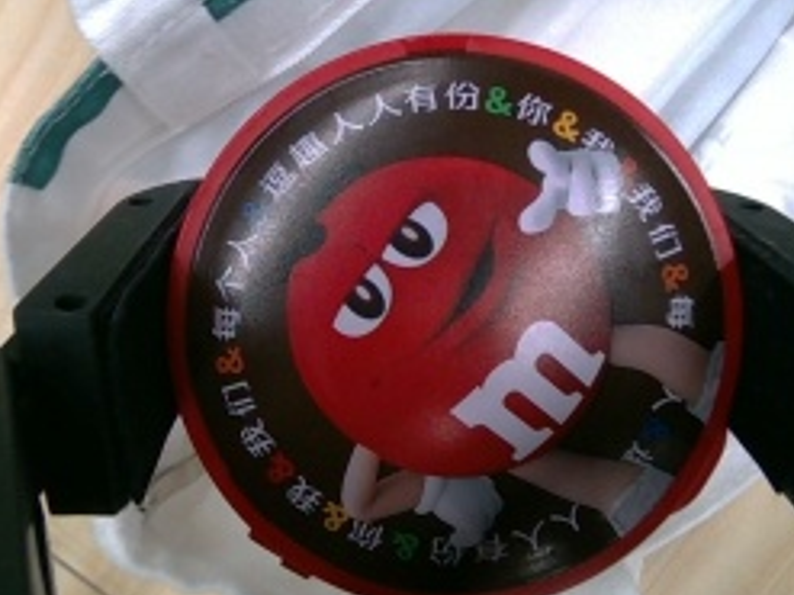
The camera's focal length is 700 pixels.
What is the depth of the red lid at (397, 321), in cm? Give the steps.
Actual span ≈ 6.7 cm
Opposite edges: (171, 321), (737, 321)
Span in pixels = 737 - 171 = 566 px
Distance = focal length * actual span / span in pixels = 700 * 6.7 / 566 = 8.3 cm
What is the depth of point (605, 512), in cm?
8.2
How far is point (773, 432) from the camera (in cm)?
8.0
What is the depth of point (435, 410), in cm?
8.2
